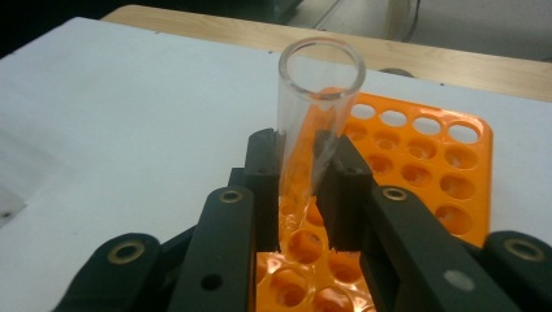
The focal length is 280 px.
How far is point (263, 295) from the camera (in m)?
0.138
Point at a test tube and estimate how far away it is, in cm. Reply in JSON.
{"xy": [320, 66], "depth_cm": 7.4}
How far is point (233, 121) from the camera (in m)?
0.290
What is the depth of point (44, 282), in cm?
20.6
